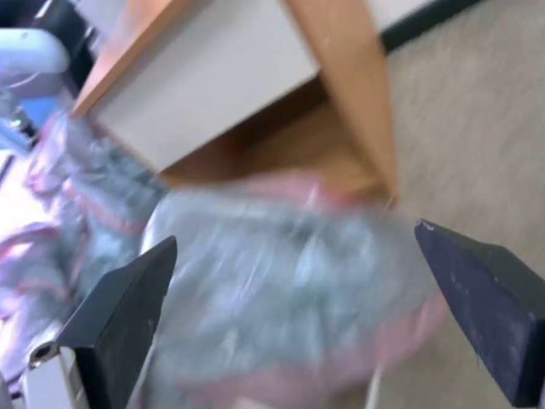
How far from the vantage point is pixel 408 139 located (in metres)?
0.613

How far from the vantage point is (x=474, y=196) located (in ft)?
1.625

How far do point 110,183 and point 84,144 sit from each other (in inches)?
12.75

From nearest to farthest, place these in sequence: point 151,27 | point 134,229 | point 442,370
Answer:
point 151,27
point 442,370
point 134,229

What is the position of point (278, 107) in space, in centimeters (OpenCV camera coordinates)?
(1.7, -18.5, 76.2)

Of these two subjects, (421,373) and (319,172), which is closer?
(421,373)

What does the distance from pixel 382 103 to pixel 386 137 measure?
67 mm

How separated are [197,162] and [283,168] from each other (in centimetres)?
20.7

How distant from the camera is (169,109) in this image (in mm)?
474

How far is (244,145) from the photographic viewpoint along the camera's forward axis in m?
0.799

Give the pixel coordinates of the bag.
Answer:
[285, 279]

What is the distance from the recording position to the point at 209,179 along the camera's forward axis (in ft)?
2.368

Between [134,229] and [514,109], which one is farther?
[134,229]

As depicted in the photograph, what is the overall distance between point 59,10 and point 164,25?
1.282 meters

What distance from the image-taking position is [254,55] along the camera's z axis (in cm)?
39.1

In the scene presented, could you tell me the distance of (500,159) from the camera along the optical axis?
489 mm

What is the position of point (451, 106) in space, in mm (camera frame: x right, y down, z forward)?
(352, -144, 579)

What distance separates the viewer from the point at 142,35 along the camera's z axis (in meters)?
0.369
